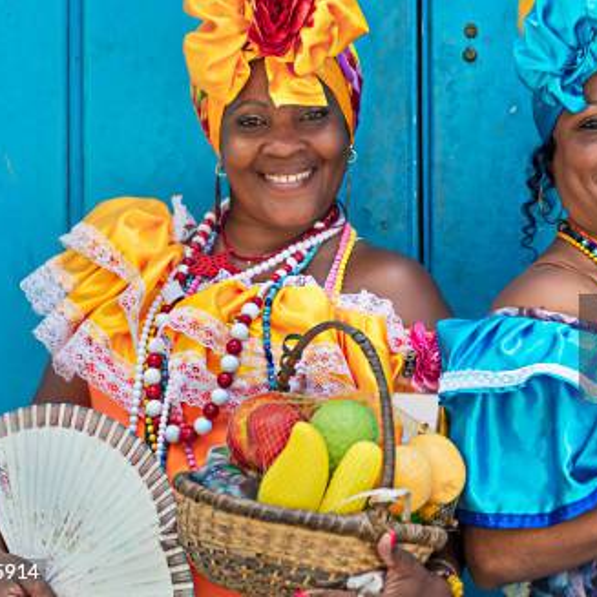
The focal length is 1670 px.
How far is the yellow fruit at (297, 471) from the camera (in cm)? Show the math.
Edges: (299, 422), (299, 510)
Real span ≈ 12.5 cm
Span in the image = 510 − 422 = 88 px
Distance = focal length × real span ÷ span in the image = 1670 × 12.5 ÷ 88 = 237.2 cm
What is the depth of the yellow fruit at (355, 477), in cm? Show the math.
Edges: (375, 443), (335, 513)
Real span ≈ 11.5 cm
Span in the image = √((375 − 335)² + (513 − 443)²) = 81 px
Distance = focal length × real span ÷ span in the image = 1670 × 11.5 ÷ 81 = 237.1 cm
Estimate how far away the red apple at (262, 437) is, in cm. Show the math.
Edges: (291, 394), (236, 464)
Real span ≈ 13.0 cm
Span in the image = √((291 − 236)² + (464 − 394)²) = 89 px
Distance = focal length × real span ÷ span in the image = 1670 × 13.0 ÷ 89 = 243.9 cm
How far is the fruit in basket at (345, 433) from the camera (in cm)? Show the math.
Edges: (320, 403), (343, 456)
Real span ≈ 8.4 cm
Span in the image = √((343 − 320)² + (456 − 403)²) = 58 px
Distance = focal length × real span ÷ span in the image = 1670 × 8.4 ÷ 58 = 241.9 cm
